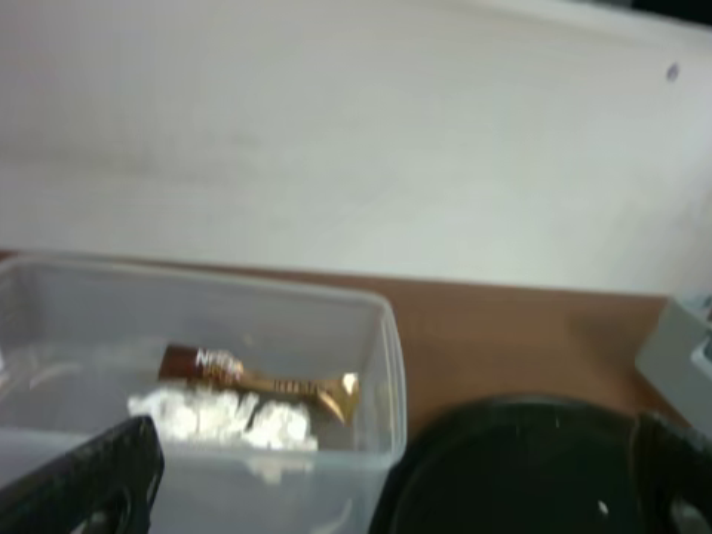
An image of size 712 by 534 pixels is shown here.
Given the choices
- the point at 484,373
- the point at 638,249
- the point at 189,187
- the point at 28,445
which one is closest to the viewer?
the point at 28,445

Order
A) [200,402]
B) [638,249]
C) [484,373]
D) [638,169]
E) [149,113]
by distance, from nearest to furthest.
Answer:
[200,402] < [484,373] < [149,113] < [638,169] < [638,249]

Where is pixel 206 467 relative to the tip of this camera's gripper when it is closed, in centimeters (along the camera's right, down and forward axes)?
(-9.0, 7.8, 18.1)

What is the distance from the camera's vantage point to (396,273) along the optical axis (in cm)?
69.5

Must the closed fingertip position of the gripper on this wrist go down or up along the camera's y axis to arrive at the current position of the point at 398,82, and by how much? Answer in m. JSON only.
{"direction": "up", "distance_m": 0.254}

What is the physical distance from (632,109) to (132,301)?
0.636 m

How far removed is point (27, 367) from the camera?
1.414 ft

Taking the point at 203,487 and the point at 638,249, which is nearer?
the point at 203,487

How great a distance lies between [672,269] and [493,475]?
0.557 metres

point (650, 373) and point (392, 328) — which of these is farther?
point (650, 373)

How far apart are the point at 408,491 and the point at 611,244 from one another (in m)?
0.531

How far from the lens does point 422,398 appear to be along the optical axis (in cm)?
47.8

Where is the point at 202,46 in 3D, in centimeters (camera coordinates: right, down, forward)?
(-16.6, -24.0, 53.9)

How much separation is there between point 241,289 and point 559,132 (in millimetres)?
460

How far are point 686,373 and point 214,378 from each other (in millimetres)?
490

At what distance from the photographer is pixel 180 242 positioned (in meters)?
0.642

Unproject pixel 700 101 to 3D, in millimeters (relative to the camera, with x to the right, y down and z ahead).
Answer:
(470, -226, 613)

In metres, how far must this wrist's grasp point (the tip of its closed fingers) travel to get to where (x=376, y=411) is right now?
0.338

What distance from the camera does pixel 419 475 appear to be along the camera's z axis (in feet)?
1.268

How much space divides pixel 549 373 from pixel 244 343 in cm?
34.1

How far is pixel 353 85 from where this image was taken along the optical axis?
22.40 inches

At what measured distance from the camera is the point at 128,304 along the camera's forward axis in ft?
1.435

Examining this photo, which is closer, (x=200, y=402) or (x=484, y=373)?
(x=200, y=402)

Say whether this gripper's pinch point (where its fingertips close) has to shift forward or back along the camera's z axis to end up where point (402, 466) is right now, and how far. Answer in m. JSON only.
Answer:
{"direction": "forward", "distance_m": 0.284}

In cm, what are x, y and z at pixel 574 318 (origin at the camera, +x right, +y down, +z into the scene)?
(31.3, 7.3, 66.3)

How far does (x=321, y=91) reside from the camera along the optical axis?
1.869 ft

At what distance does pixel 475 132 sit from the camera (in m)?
0.608
